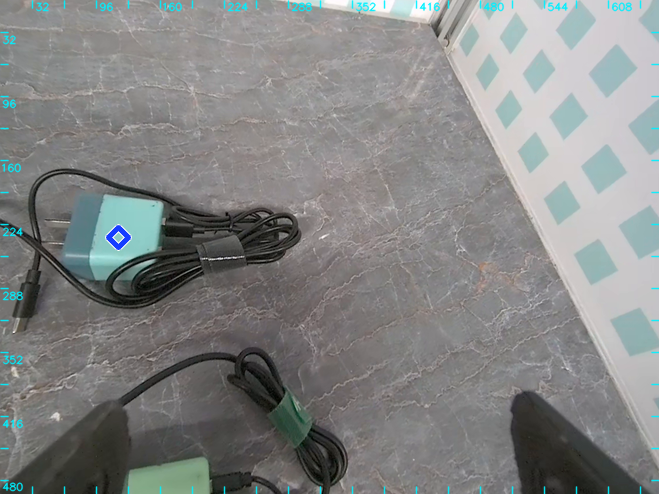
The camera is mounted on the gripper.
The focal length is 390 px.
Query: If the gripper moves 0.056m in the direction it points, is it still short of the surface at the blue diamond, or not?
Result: Yes.
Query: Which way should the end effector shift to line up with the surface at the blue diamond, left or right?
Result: My answer: left.
